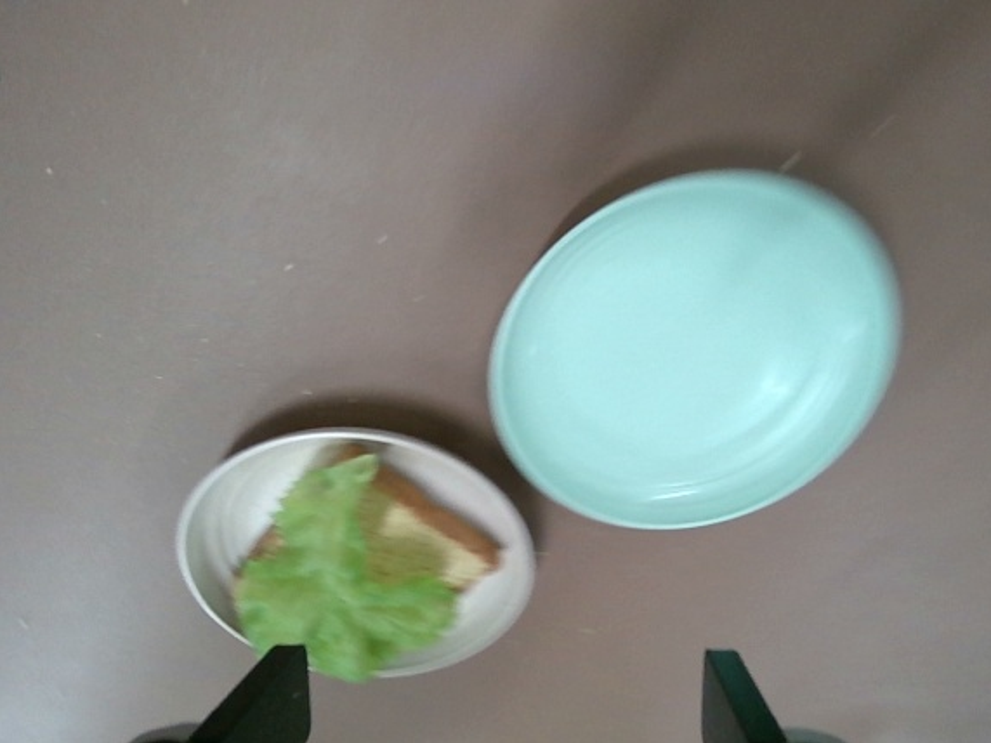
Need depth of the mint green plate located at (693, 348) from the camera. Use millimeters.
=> 346 millimeters
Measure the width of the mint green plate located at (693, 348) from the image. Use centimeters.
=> 21.4 centimeters
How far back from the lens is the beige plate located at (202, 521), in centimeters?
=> 36.9 centimeters
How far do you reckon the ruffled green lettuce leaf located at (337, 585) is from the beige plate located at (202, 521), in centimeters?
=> 8.4 centimeters
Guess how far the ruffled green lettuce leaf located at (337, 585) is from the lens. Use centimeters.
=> 36.5 centimeters
